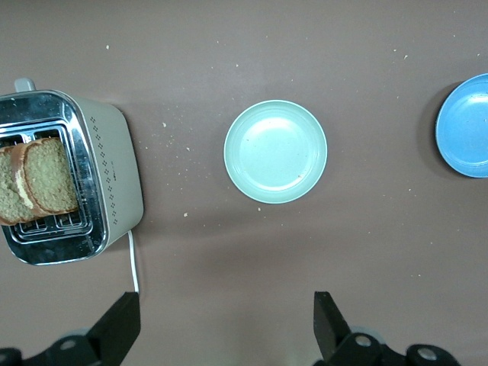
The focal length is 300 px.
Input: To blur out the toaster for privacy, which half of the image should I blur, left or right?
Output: left
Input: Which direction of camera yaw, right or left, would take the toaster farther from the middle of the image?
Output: right
